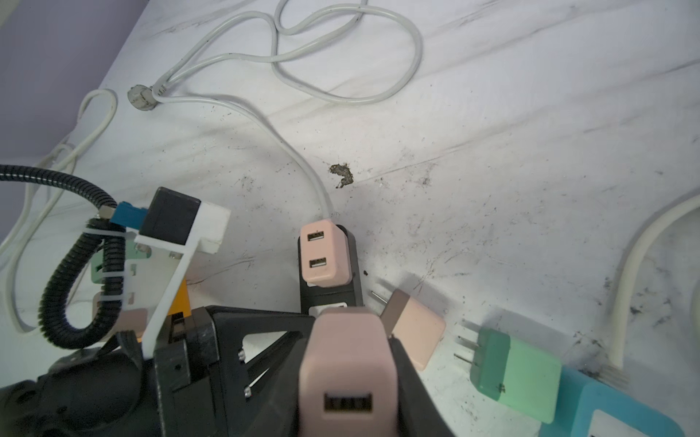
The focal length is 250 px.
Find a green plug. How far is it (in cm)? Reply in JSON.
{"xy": [516, 372], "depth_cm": 16.6}
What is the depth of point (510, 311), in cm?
19.9
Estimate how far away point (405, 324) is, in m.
0.191
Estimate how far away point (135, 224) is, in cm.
15.0
